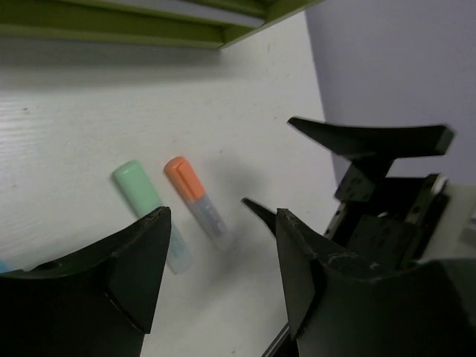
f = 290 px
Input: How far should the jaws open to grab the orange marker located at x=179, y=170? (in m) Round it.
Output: 0.02 m
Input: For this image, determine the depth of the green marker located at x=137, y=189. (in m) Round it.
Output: 0.24 m
